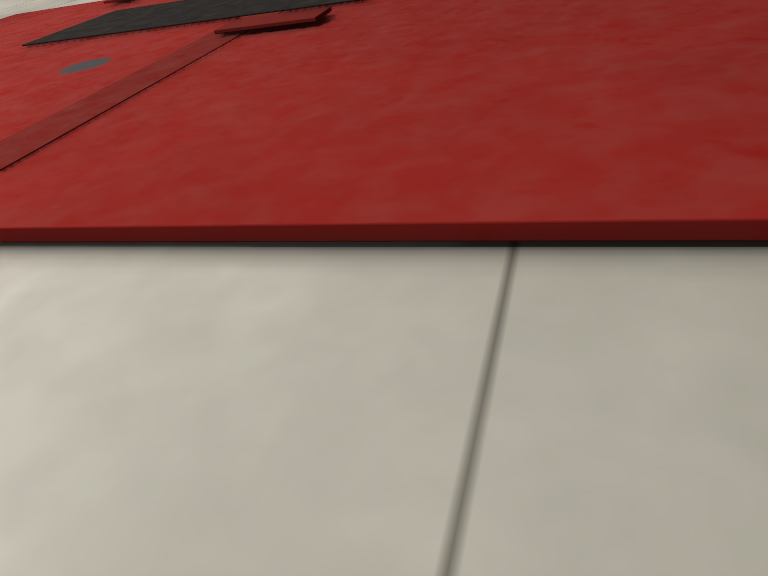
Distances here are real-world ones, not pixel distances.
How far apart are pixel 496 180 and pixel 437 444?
24.8 cm

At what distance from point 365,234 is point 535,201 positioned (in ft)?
0.414

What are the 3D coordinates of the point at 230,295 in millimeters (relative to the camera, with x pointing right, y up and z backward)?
(-111, -5, -443)

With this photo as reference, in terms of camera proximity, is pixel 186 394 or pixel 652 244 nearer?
pixel 186 394

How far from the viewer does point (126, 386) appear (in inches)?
14.78

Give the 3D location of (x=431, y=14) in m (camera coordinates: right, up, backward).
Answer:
(0.082, 0.472, -1.055)

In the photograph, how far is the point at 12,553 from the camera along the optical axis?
0.286 meters

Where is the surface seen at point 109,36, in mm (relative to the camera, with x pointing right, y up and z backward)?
(-667, 611, -1486)

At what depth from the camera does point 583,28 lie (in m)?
0.810

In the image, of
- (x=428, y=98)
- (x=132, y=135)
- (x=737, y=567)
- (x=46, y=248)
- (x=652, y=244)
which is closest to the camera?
(x=737, y=567)

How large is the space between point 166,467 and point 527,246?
27.2 centimetres

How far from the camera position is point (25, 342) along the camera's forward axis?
0.437m

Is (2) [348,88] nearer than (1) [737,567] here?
No

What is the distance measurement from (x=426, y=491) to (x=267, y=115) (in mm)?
558

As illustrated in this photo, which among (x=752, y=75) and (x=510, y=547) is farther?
(x=752, y=75)

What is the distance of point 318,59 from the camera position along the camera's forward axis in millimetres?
916

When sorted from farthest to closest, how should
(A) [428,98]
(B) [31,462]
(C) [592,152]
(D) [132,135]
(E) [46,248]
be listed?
(D) [132,135] > (A) [428,98] > (E) [46,248] > (C) [592,152] > (B) [31,462]

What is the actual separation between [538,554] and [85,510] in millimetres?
215

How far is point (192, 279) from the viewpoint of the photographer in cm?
47.2

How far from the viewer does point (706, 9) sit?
0.787 metres

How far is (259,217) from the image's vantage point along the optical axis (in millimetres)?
492

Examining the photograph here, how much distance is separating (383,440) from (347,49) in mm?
776

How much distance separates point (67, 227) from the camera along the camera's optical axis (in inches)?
21.43
